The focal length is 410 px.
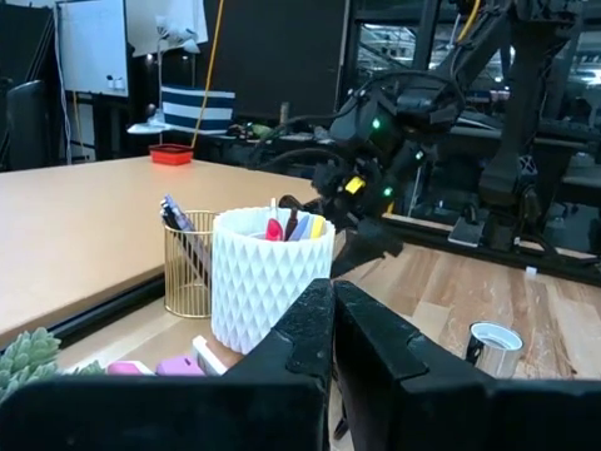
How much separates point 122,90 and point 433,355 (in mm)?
5507

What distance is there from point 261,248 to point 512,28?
49.2 cm

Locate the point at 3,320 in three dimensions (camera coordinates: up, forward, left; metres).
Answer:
(-0.099, 0.411, 0.313)

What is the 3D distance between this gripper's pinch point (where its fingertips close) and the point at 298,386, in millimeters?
76

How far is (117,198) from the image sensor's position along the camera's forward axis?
0.881 m

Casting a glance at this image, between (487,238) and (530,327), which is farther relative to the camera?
(487,238)

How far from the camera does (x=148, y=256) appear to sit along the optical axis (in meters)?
0.604

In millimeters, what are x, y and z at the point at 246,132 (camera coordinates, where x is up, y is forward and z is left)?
(640, 2774, 377)

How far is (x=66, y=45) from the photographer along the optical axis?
4967 millimetres

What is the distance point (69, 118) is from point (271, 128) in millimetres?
3668

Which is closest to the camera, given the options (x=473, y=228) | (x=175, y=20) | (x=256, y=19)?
(x=473, y=228)

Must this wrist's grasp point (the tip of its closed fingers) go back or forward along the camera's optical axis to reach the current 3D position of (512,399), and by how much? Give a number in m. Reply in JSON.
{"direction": "back", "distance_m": 0.074}

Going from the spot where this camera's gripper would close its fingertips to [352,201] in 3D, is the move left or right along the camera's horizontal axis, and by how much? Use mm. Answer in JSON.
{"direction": "right", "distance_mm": 59}

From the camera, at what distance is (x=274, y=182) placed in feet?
3.979

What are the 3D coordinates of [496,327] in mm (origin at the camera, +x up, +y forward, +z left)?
(-87, 346, -166)

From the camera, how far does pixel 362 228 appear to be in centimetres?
48.5

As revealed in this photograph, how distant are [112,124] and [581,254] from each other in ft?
17.400

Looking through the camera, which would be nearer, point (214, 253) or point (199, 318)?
point (214, 253)

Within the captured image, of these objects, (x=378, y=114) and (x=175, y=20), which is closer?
(x=378, y=114)

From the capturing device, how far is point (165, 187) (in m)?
1.023

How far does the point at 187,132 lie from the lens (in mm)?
2702

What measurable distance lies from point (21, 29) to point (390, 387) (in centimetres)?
612.1

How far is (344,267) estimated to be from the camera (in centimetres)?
53.4

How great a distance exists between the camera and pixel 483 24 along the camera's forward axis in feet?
1.816

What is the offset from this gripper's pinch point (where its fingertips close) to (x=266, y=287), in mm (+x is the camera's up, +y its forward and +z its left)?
(-33, 241, 37)

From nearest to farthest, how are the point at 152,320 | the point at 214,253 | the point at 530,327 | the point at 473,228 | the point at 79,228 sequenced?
1. the point at 214,253
2. the point at 152,320
3. the point at 530,327
4. the point at 79,228
5. the point at 473,228

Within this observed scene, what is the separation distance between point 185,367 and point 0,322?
236mm
